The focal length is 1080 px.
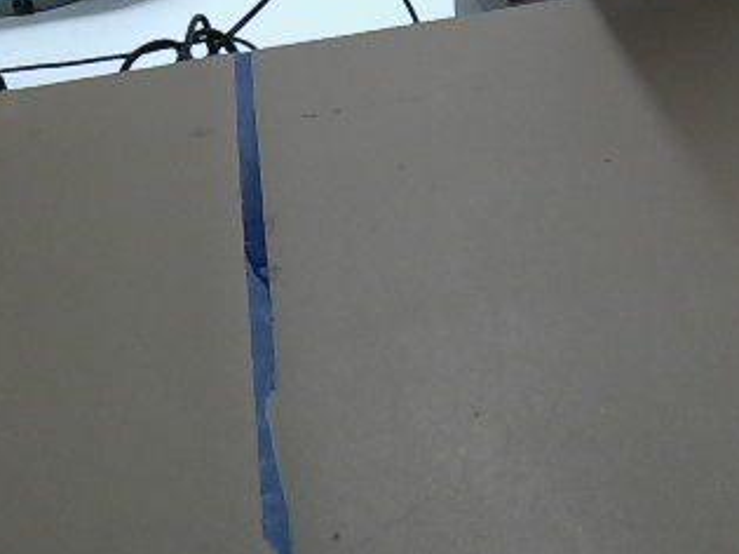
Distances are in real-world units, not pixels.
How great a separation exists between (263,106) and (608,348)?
24.9cm

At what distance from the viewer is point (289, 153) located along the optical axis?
21.93 inches

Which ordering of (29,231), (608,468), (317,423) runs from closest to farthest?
1. (608,468)
2. (317,423)
3. (29,231)

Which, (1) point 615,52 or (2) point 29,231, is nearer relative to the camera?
(2) point 29,231

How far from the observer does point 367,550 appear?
37.9 centimetres

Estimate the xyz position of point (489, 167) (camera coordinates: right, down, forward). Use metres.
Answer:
(0.059, -0.054, 0.532)

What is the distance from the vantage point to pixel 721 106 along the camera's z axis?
54.8 centimetres

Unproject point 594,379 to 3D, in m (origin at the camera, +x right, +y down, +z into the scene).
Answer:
(0.088, 0.040, 0.426)

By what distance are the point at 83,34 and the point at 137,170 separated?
0.37 meters

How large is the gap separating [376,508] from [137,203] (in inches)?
8.86

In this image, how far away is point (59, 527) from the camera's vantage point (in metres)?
0.40

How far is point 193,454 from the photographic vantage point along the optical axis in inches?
16.48

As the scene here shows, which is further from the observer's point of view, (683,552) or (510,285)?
(510,285)

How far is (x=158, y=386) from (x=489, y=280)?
5.83 inches

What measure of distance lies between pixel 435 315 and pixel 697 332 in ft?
0.35

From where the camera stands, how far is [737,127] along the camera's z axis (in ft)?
1.76

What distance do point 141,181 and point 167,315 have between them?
0.340ft

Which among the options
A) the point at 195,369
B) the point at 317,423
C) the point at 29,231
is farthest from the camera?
the point at 29,231

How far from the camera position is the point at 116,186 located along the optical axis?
552mm

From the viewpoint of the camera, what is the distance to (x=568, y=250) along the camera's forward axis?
482 mm

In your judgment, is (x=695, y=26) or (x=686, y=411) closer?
(x=686, y=411)

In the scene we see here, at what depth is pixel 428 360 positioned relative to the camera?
44.2 centimetres

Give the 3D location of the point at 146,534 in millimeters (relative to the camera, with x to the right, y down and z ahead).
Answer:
(-81, 93, 393)
